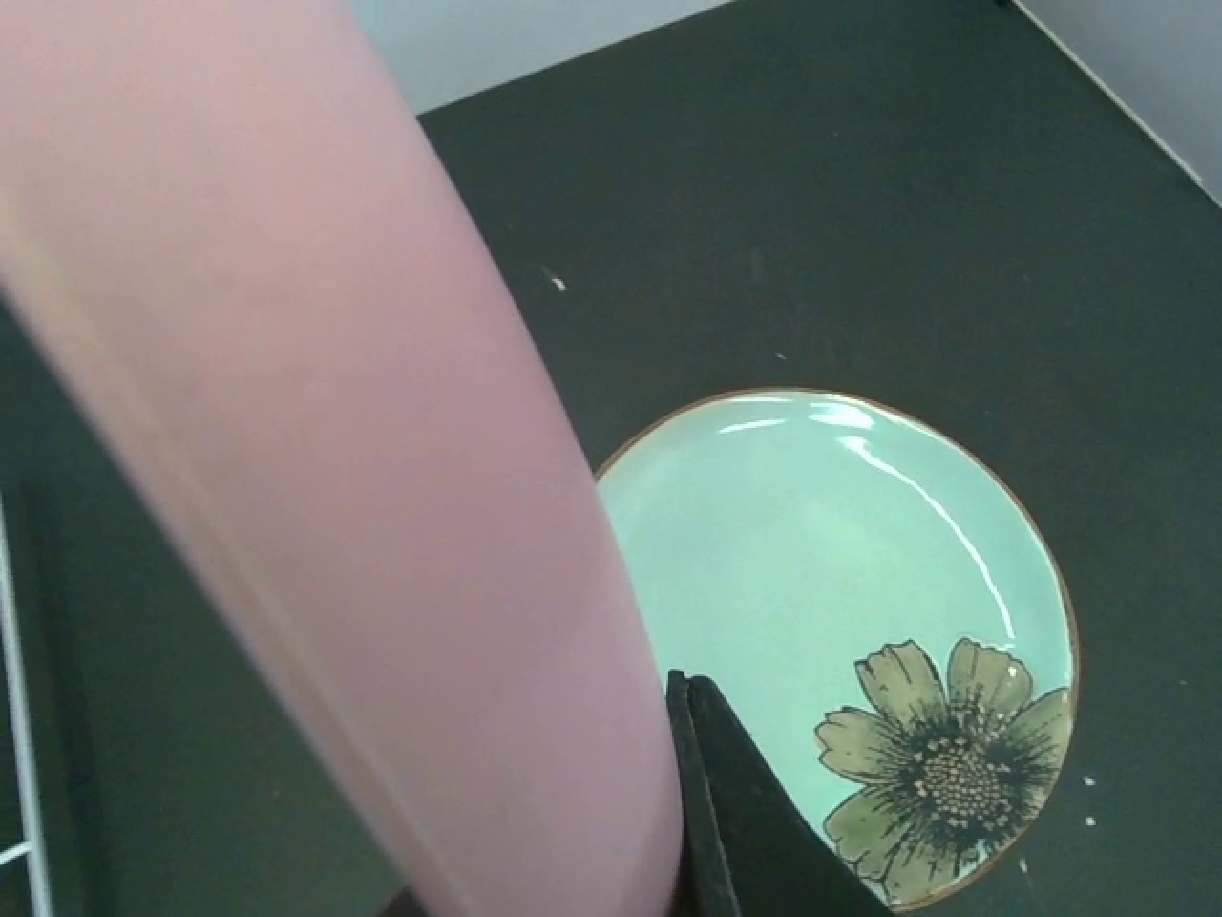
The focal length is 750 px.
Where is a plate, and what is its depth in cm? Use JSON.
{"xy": [833, 564], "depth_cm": 30.4}
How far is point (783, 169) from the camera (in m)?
0.395
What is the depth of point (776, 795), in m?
0.063
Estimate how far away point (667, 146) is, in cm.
40.5
